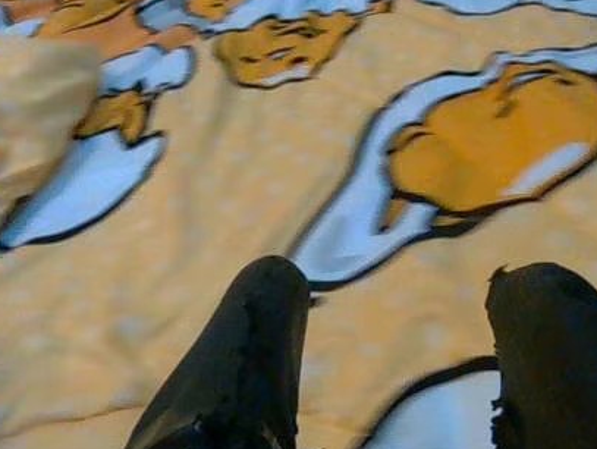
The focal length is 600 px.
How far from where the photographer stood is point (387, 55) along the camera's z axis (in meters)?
0.45

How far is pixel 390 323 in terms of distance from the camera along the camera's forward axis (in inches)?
10.42

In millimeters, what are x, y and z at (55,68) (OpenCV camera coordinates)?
(-181, -117, 468)

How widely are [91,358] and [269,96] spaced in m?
0.24

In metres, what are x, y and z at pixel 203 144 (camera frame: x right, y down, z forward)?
(-0.064, -0.054, 0.417)

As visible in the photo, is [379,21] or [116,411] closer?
[116,411]

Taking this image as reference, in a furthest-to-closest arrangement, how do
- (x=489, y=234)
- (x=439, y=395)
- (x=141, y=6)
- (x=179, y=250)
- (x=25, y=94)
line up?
(x=141, y=6), (x=25, y=94), (x=179, y=250), (x=489, y=234), (x=439, y=395)

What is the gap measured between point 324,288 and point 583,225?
12.9cm

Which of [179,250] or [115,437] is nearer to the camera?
[115,437]

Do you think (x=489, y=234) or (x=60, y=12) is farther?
(x=60, y=12)

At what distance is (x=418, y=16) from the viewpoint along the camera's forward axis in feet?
1.61

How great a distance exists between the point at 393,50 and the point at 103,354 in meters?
0.30

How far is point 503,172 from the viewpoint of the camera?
31.8cm

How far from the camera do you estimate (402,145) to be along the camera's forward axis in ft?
1.17

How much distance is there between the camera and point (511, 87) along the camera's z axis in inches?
14.60

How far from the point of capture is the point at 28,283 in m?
0.35

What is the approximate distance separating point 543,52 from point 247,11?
0.29m

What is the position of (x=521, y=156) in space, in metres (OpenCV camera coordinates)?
(0.124, -0.038, 0.322)

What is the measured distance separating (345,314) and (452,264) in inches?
2.21

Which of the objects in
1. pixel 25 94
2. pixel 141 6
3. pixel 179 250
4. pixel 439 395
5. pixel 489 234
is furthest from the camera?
pixel 141 6

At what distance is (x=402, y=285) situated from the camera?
0.28 metres

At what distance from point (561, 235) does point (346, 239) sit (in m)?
0.11

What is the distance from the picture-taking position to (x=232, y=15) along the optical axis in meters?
0.58
